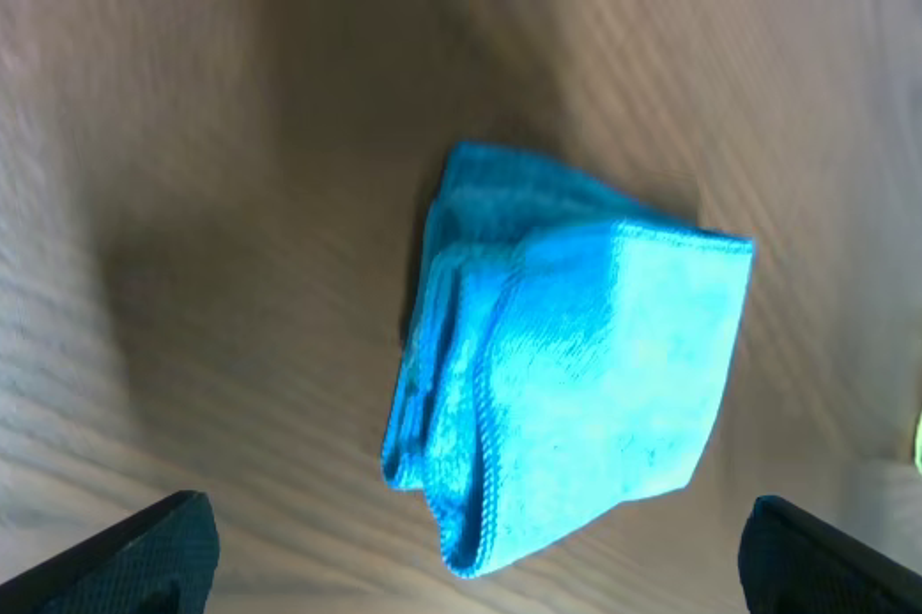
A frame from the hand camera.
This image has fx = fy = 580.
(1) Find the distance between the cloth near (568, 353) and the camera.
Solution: 19.3 centimeters
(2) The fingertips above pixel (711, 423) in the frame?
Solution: no
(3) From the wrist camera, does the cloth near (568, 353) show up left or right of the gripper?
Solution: right
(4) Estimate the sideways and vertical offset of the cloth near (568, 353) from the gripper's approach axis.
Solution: right by 3.3 centimeters / down by 2.3 centimeters
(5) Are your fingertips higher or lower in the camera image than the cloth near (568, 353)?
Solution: lower
